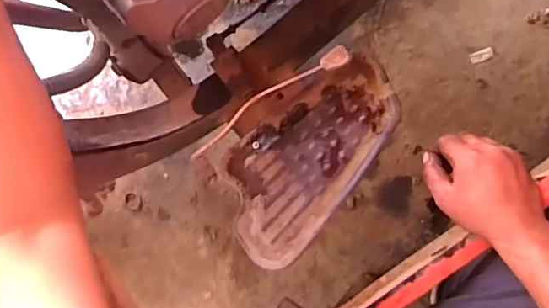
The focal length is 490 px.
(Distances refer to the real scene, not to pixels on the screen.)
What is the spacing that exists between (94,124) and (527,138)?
774 mm

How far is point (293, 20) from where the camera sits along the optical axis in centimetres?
72.9

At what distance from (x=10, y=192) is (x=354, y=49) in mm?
758

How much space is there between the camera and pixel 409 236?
3.211 feet

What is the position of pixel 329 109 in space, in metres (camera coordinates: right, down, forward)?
(0.080, -0.064, 0.710)

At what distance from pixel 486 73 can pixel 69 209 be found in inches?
32.56

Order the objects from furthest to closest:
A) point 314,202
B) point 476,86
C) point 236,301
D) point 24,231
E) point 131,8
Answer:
point 236,301 > point 476,86 > point 314,202 > point 131,8 > point 24,231

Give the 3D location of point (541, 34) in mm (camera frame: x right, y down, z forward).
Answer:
(523, -233, 930)

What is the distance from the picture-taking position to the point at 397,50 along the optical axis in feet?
3.241

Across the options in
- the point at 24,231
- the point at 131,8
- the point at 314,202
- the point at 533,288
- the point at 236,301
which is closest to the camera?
the point at 24,231

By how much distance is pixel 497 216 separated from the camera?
469mm

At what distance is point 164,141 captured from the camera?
2.235ft

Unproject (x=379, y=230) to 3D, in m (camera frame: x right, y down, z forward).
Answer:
(0.213, 0.155, 0.983)

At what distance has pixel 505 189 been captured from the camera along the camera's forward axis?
47.2 cm

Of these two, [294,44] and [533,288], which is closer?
[533,288]

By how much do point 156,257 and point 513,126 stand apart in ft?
2.574

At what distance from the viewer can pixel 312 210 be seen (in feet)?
2.276

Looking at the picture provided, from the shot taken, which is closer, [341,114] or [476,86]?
[341,114]

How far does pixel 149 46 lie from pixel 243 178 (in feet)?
0.734

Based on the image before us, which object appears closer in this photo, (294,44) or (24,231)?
(24,231)

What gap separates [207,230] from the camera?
1.060m

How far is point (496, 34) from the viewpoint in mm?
949

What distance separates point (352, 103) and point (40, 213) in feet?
1.482
